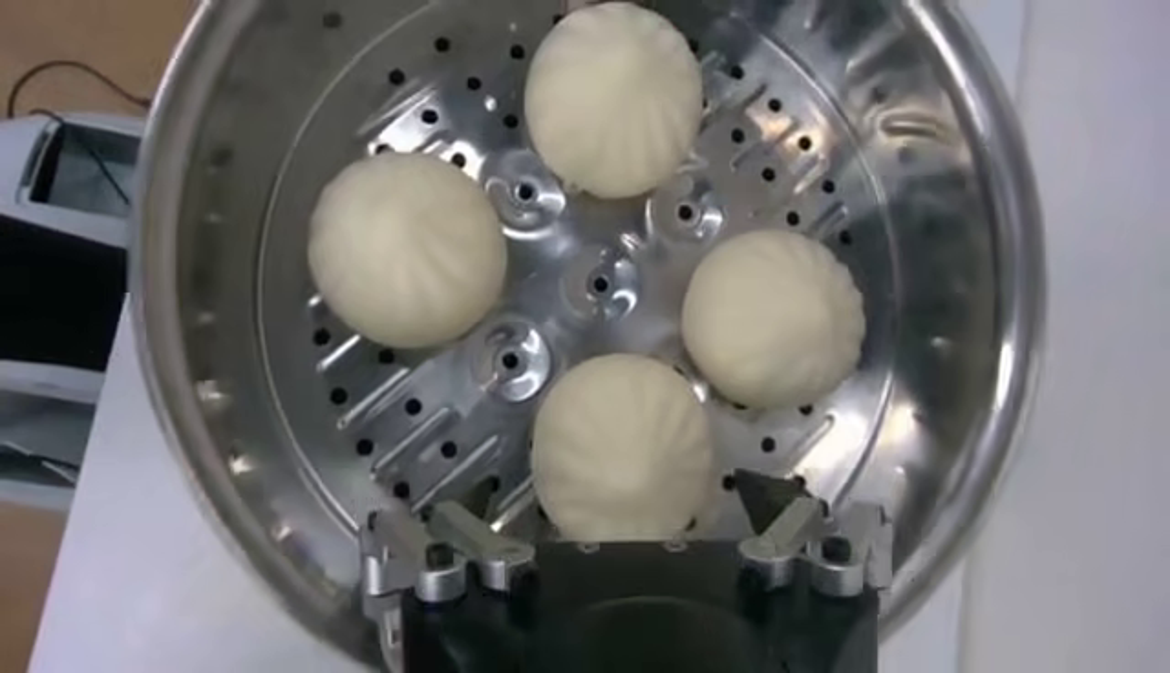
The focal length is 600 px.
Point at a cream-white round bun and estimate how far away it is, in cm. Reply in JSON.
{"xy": [615, 77], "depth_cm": 21.8}
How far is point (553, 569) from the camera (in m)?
0.154
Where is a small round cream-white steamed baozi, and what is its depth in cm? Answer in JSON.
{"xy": [618, 434], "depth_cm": 21.1}
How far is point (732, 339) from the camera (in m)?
0.228
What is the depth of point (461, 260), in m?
0.215
